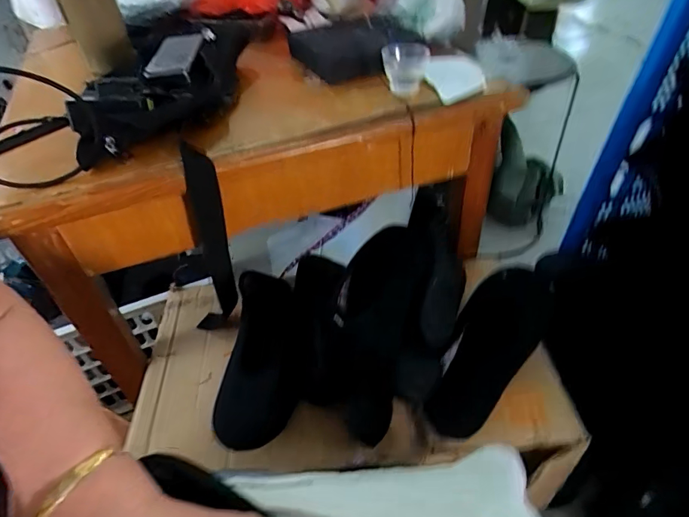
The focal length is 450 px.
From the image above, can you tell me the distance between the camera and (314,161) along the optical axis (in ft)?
1.65

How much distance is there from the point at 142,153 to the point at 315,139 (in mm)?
184

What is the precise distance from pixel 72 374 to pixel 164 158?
24.2 cm

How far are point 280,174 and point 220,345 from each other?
0.917 feet

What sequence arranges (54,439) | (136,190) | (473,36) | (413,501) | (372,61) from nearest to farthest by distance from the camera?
(54,439) < (413,501) < (136,190) < (372,61) < (473,36)

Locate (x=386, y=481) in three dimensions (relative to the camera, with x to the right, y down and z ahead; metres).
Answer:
(0.034, 0.180, 0.361)

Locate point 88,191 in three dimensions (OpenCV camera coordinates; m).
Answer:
(-0.250, -0.066, 0.436)

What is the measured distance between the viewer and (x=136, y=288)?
829mm

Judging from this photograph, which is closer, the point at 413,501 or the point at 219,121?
the point at 413,501

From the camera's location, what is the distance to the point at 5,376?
0.28m

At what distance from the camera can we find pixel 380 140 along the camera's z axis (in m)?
0.51

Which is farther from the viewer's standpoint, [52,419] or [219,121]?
[219,121]

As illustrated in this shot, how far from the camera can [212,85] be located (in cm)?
52.5

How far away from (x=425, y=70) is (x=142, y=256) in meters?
0.42

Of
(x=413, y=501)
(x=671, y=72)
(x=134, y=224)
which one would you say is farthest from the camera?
(x=671, y=72)

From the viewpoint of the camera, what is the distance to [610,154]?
0.81 m

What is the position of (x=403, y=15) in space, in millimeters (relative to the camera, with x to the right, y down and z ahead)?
(85, -348, 641)

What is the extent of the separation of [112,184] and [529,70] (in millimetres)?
939

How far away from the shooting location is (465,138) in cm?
55.3

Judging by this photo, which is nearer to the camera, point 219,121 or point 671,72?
point 219,121

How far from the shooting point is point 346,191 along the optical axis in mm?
552

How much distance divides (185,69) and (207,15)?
0.29 m

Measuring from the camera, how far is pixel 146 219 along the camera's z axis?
49.0cm
